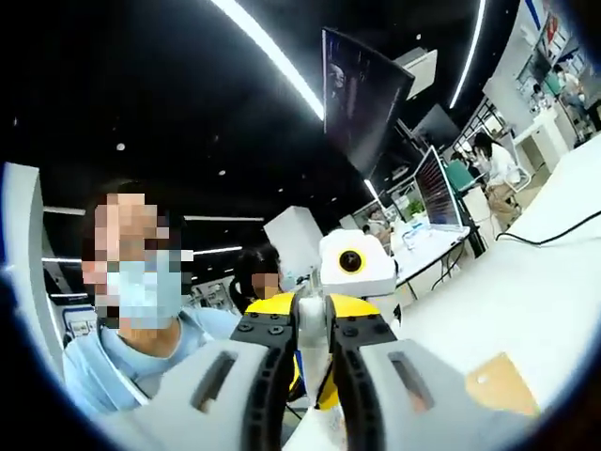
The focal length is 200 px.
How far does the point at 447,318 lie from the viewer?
0.308m

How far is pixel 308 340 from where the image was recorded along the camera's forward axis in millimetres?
100

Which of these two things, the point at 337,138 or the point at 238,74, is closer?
the point at 337,138

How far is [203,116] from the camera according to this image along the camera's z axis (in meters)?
2.090

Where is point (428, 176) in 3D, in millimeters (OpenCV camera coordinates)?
(405, -116, 585)

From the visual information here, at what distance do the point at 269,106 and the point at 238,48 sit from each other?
101.9cm

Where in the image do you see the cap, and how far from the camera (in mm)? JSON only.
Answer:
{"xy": [311, 324], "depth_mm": 101}

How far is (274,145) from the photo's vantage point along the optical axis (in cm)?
323.2

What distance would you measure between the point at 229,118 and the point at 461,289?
283.4 centimetres

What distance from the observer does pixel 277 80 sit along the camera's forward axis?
2.068 m

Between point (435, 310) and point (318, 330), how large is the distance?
45.5 cm

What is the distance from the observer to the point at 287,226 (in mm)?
5185

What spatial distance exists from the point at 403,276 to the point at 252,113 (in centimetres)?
266.8

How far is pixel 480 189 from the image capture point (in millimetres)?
1526

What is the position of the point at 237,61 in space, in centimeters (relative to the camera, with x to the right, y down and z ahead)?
(-78.3, -161.0, 160.7)

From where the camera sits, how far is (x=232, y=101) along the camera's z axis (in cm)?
209.0

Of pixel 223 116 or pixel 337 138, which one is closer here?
pixel 337 138

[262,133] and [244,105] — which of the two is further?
[262,133]
